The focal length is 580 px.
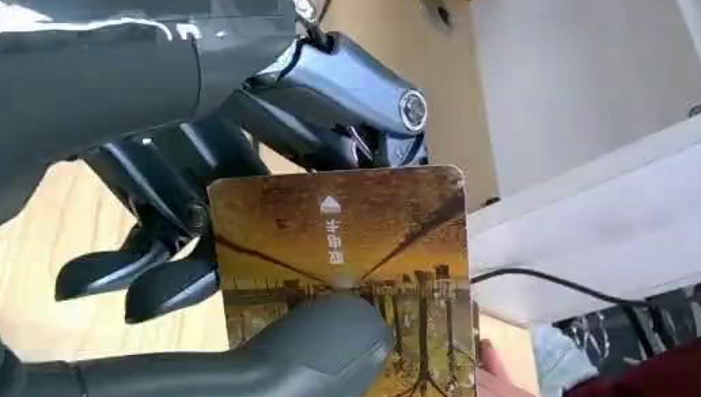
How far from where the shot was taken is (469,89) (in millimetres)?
654

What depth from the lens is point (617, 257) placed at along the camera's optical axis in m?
0.395

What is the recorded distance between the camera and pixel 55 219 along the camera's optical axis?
0.864 ft

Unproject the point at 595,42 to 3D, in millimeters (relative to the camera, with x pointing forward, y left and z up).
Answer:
(579, -247, 157)

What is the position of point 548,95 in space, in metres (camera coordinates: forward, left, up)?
(0.602, -0.207, 0.107)

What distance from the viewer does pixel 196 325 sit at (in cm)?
29.7

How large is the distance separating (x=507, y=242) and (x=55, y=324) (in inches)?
10.56

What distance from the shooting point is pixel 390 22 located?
0.583 metres

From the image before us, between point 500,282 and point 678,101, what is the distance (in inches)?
8.99

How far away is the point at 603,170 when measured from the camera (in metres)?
0.323

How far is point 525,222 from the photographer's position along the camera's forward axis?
36.4cm

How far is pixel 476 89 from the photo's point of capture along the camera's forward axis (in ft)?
2.200

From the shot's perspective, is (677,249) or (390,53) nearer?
(677,249)

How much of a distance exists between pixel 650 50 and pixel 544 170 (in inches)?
5.69

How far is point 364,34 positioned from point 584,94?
22.5 cm

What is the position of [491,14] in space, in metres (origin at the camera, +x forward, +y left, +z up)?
(0.717, -0.174, 0.226)

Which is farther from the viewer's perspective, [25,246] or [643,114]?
[643,114]

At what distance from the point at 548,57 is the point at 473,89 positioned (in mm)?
87

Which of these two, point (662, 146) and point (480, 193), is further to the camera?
point (480, 193)

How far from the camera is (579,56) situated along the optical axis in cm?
58.9

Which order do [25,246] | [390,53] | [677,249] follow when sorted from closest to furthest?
[25,246] → [677,249] → [390,53]

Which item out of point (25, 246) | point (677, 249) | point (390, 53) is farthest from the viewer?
point (390, 53)

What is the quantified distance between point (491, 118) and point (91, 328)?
502 mm
